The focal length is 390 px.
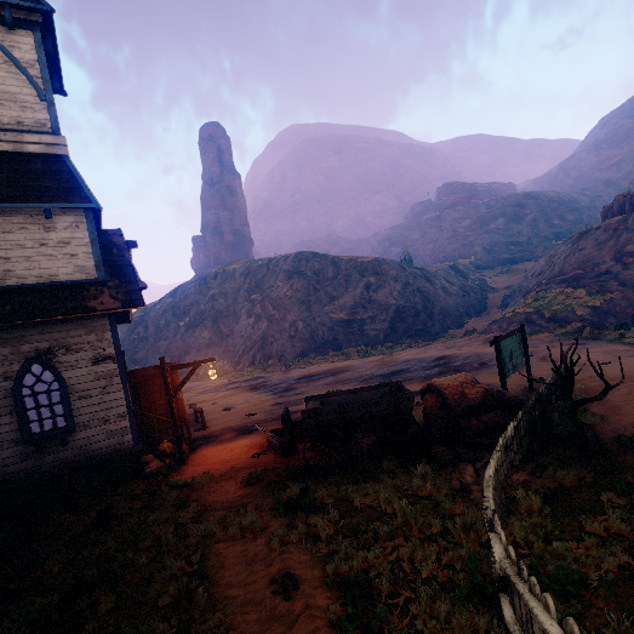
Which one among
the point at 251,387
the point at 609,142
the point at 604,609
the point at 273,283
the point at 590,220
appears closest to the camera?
the point at 604,609

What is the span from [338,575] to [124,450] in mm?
8096

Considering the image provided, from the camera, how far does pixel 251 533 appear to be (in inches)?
270

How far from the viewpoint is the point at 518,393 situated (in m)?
13.2

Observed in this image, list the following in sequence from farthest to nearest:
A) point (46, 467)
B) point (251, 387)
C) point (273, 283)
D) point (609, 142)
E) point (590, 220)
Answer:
point (609, 142) > point (590, 220) > point (273, 283) > point (251, 387) > point (46, 467)

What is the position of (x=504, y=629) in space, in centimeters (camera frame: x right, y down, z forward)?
(205, 341, 401)

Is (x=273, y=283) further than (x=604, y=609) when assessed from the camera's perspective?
Yes

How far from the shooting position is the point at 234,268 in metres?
58.1

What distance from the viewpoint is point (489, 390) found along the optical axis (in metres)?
8.72

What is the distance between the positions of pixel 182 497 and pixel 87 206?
27.2 ft

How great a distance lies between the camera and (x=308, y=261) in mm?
49187

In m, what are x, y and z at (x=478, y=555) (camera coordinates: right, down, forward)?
(2.19, 3.24, 5.04)

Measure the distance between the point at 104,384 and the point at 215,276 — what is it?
47.7m

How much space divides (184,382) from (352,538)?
299 inches

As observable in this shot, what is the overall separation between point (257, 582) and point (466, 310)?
3901 centimetres

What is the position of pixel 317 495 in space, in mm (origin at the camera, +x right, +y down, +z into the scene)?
(2, 3734, 7913)

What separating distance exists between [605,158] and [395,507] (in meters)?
93.4

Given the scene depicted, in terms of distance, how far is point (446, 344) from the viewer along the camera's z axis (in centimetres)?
3080

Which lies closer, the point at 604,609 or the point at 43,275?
the point at 604,609

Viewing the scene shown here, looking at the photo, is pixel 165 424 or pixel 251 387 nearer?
pixel 165 424

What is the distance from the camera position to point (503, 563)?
12.7ft

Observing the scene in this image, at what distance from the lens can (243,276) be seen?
55.0m

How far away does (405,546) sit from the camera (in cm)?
580
